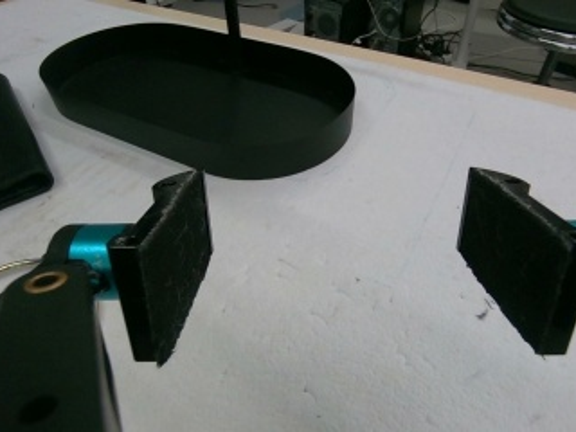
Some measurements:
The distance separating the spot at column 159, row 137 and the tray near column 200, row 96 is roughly 9.8 centimetres.
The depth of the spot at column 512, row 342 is 18.3 centimetres.
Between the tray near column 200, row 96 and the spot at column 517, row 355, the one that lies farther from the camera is the tray near column 200, row 96.
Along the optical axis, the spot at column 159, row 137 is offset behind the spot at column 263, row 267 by 6.3 centimetres.
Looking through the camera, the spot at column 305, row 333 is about 19.2 centimetres away.
